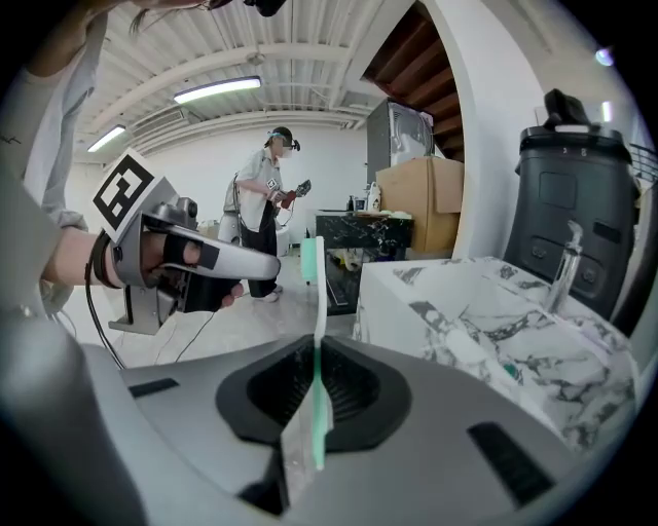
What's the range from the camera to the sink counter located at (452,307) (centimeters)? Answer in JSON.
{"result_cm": 31.5}
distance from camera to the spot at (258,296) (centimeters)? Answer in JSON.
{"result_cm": 146.2}
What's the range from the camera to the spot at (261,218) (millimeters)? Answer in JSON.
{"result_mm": 1241}
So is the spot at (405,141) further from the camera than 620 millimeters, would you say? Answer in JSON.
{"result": true}
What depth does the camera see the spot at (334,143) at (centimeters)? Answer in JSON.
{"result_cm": 261.9}
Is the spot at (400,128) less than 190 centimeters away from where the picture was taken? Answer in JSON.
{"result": true}
